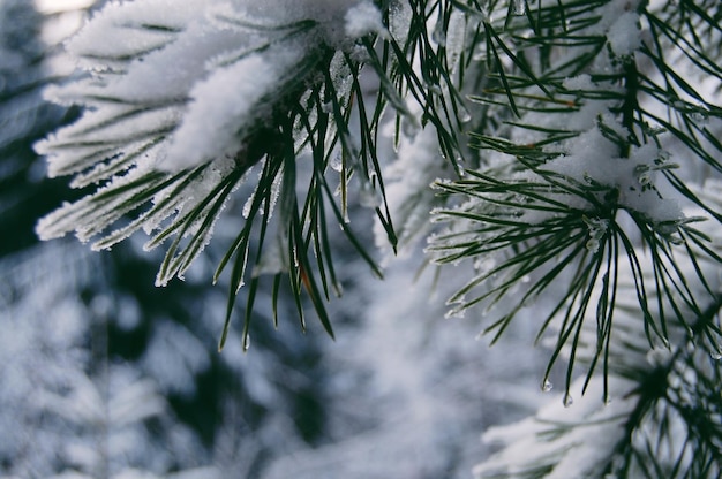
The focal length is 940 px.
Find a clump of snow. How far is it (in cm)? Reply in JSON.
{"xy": [618, 173], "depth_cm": 27.6}
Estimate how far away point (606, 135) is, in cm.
28.2
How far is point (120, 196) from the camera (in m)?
0.22
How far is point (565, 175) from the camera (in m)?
0.27
